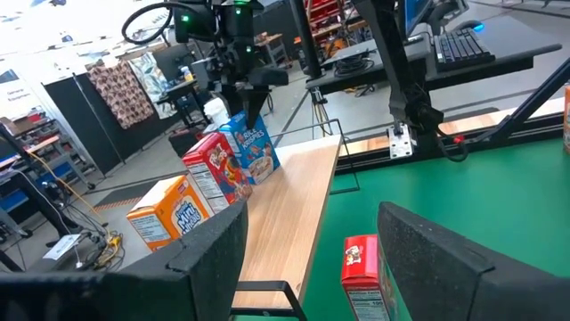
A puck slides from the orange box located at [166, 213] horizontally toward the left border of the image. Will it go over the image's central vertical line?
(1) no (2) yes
1
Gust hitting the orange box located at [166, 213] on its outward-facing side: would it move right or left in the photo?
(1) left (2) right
2
